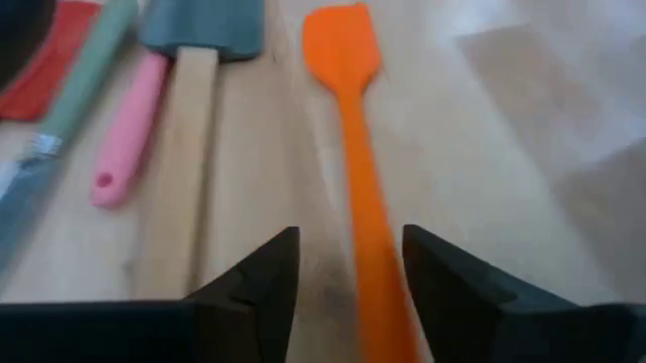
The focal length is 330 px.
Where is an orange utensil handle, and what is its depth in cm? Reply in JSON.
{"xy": [389, 341], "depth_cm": 9.9}
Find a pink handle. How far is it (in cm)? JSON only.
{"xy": [117, 162], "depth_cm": 13.7}
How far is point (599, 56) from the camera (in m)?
0.171
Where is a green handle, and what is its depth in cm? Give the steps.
Location: (62, 124)
Endpoints: (74, 61), (104, 76)
Span in the image = sqrt((104 - 74)^2 + (76 - 61)^2) = 34 px
Actual span: about 1.6 cm
Depth = focal length * actual span / span in the image = 330 * 1.6 / 34 = 15.5 cm
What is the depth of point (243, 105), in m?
0.153
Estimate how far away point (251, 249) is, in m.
0.119
